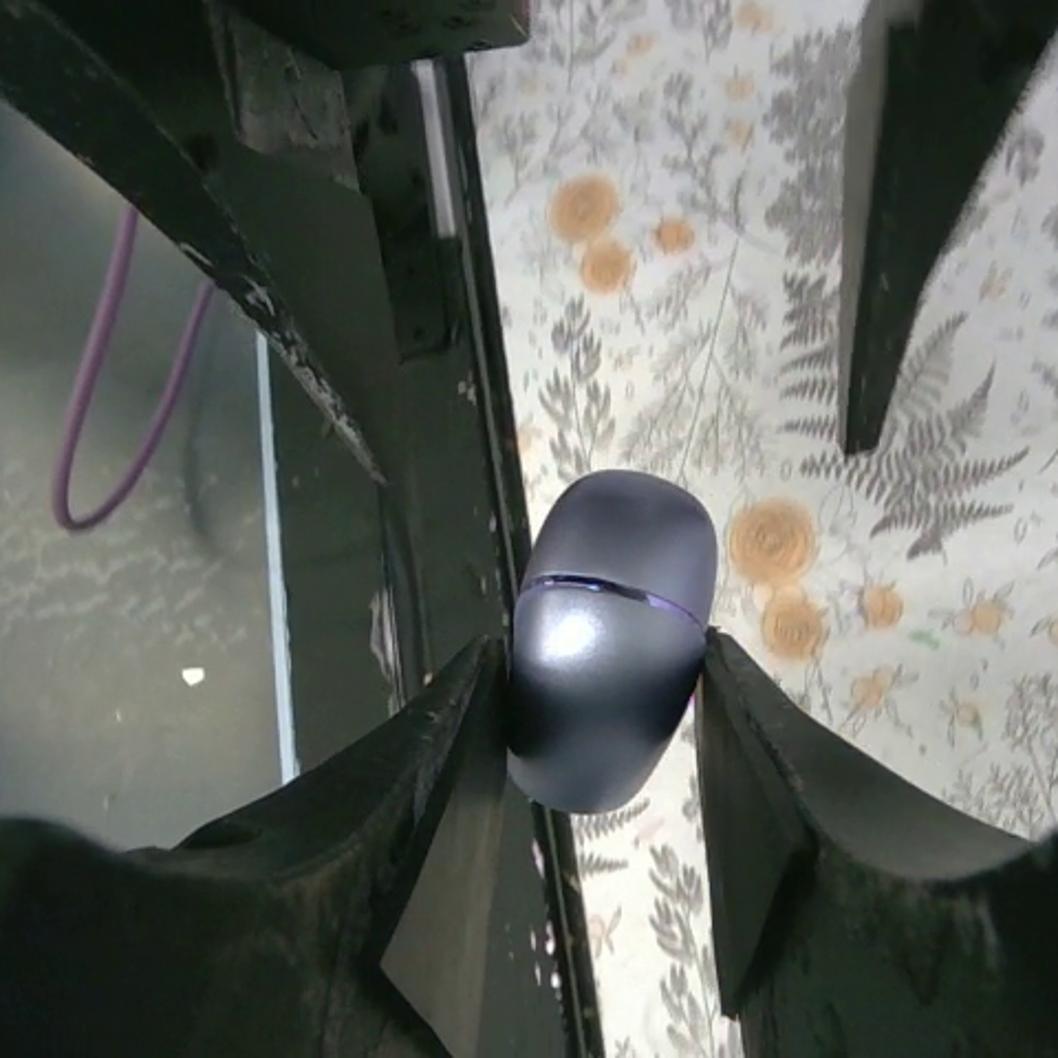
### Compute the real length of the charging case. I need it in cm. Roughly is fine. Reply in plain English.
End to end, the charging case spans about 5 centimetres.

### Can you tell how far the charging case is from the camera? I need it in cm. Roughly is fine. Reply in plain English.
The camera's distance to the charging case comes out to 13 centimetres.

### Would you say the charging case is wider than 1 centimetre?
yes

